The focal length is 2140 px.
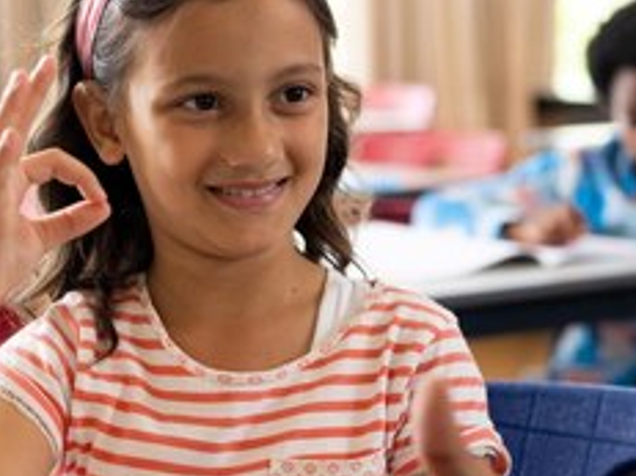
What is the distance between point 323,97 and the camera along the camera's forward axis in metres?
1.81

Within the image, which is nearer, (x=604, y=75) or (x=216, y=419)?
(x=216, y=419)

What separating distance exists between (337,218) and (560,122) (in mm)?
6214

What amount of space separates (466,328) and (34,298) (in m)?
1.30

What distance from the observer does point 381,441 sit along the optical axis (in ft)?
5.74

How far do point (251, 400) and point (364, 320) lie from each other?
0.12m

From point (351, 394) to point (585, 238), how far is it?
206 cm

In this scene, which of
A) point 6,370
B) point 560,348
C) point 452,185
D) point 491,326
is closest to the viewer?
point 6,370

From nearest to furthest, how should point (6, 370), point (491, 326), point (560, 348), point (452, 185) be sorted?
point (6, 370) < point (491, 326) < point (560, 348) < point (452, 185)

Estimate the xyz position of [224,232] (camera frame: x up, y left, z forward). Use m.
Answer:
(0.00, 0.08, 1.76)

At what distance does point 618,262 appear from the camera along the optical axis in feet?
11.1

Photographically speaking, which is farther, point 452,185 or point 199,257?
point 452,185

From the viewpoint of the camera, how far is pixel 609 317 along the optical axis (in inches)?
131

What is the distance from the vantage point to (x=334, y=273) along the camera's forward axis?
1870 millimetres

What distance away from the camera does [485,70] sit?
7.99 m

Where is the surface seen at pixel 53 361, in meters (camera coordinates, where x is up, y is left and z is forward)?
(-0.10, 0.21, 1.72)

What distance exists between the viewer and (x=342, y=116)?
197cm

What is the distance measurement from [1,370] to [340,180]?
44 centimetres

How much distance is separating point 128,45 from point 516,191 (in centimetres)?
218

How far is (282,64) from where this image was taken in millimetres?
1757

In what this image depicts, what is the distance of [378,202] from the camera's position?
14.7 feet

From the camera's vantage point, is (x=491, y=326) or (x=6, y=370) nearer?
(x=6, y=370)

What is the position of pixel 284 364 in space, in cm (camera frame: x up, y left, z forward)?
(-10, 3, 177)
